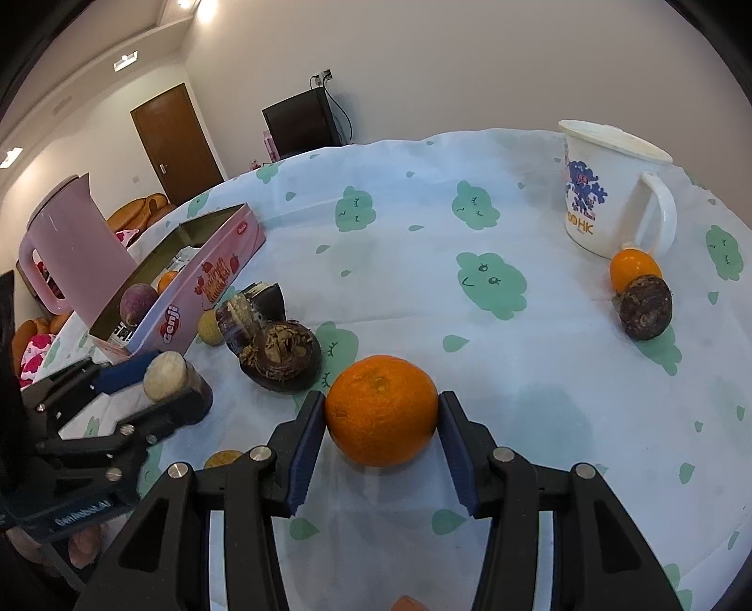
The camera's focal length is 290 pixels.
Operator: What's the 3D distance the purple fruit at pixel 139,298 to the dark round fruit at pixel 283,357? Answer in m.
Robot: Just about 0.197 m.
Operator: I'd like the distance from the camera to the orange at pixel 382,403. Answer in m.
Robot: I'd estimate 0.101 m.
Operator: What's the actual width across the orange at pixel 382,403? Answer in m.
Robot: It measures about 0.044 m.
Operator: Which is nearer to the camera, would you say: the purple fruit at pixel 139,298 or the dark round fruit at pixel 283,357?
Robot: The dark round fruit sits closer.
